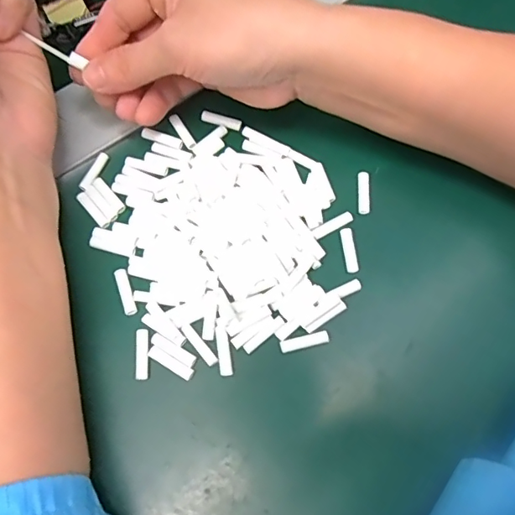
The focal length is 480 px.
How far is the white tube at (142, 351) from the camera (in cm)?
22.4
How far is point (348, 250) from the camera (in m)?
0.240
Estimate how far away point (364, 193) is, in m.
0.252
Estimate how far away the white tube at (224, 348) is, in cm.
22.4
